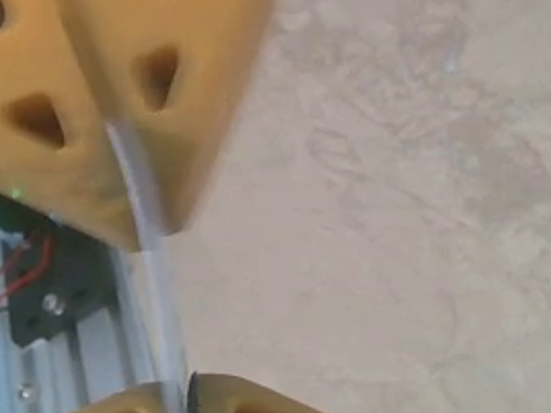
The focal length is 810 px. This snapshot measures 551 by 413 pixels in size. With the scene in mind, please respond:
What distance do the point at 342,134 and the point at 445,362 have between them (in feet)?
0.468

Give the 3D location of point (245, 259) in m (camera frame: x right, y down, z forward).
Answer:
(-0.017, 0.028, 0.435)

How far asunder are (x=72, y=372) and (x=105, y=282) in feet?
0.171

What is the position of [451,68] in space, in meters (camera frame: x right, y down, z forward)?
(0.093, -0.074, 0.440)

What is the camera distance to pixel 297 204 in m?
0.439

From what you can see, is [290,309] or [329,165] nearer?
[290,309]

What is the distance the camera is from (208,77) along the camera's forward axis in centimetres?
7.6

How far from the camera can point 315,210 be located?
431 millimetres

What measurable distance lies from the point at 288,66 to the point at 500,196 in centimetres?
16.6

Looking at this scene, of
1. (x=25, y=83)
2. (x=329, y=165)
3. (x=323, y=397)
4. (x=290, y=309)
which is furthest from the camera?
(x=329, y=165)

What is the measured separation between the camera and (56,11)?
0.071 meters

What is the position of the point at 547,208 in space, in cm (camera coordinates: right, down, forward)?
(12.0, 0.0, 37.5)

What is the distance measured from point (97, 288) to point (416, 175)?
18.7cm

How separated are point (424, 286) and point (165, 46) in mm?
321

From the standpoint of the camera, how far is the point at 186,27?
74 millimetres

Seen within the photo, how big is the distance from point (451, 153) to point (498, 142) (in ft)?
0.075

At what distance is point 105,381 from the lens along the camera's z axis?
17.07 inches

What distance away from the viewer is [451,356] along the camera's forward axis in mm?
360

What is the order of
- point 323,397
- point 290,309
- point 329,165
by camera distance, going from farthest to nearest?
point 329,165 → point 290,309 → point 323,397

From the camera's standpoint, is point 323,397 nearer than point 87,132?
No

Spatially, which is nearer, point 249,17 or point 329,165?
point 249,17

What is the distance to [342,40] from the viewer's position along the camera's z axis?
489mm

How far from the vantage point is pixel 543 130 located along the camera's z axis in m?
0.396
